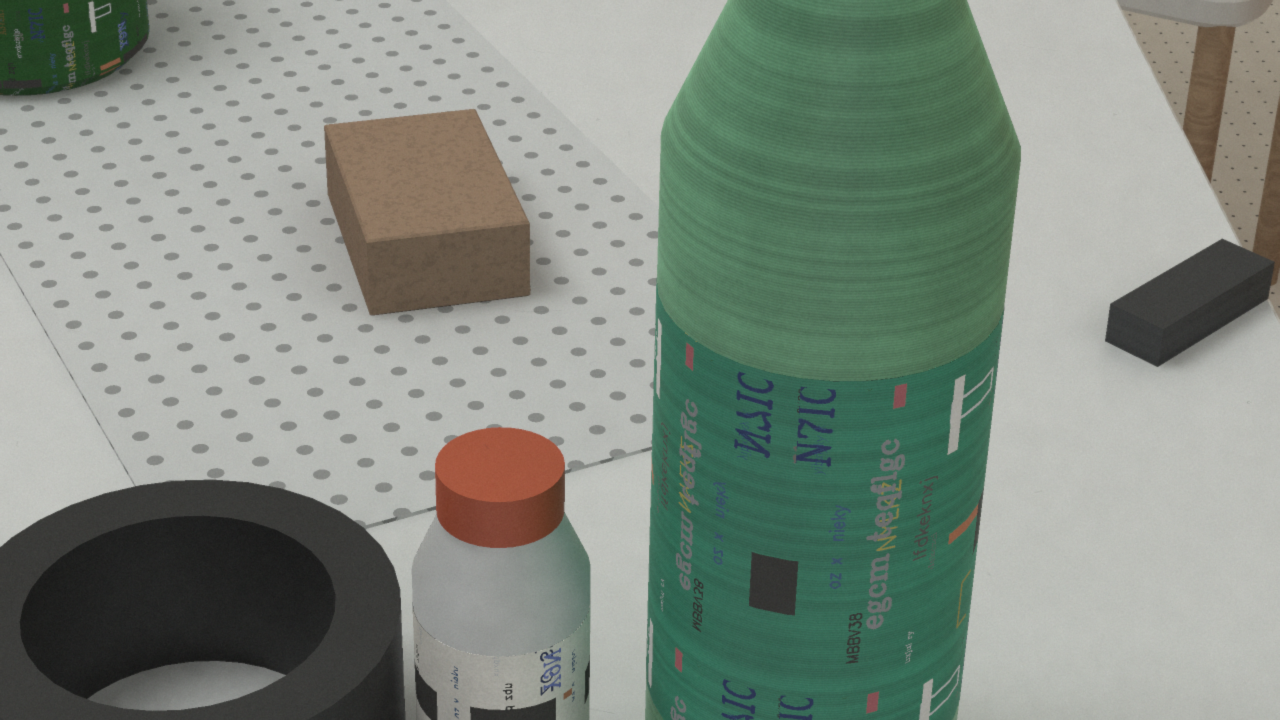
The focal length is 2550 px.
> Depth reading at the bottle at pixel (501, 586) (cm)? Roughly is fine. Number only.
59
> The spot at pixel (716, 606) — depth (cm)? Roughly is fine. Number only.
57
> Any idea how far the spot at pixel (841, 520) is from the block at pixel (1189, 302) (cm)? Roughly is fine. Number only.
31
